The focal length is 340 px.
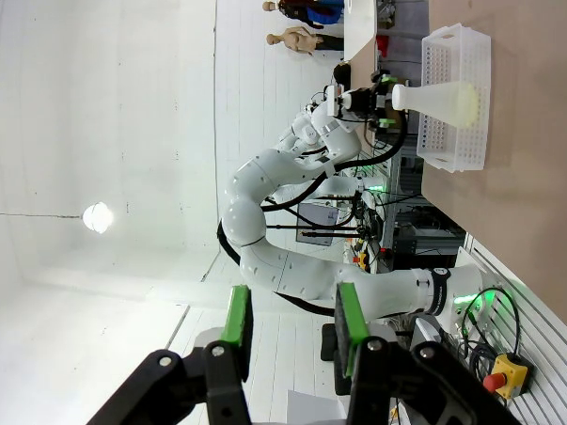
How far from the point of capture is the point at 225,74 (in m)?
4.002

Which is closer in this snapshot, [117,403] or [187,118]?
[117,403]

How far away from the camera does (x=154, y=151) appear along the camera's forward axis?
13.901 ft

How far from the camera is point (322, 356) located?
2.887 metres

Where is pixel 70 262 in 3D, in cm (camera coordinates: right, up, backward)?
(-279.1, -65.7, -381.9)

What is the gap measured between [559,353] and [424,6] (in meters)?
3.262

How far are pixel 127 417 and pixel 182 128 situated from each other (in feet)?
14.512

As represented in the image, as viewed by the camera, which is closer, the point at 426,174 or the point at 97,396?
the point at 426,174

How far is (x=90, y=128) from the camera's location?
4.039 metres

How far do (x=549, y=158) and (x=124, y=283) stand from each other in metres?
4.060

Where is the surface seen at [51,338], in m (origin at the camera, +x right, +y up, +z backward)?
(-2.227, -1.214, -2.571)

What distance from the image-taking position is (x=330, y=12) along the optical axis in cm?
351.7

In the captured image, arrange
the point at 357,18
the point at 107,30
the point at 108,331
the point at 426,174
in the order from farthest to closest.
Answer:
the point at 107,30
the point at 108,331
the point at 357,18
the point at 426,174

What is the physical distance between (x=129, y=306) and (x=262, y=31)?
11.743ft

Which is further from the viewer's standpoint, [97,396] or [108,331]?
[108,331]

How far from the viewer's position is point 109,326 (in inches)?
115.53

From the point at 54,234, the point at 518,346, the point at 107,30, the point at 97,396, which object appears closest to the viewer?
the point at 518,346

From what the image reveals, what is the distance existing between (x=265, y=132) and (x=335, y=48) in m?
1.389

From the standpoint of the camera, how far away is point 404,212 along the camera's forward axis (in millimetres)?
2138

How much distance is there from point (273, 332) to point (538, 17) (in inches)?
127.50

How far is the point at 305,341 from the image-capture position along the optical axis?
3.123m

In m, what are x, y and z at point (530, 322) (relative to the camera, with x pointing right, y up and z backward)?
(0.522, -0.230, -0.556)

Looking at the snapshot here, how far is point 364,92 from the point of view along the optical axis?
31.05 inches
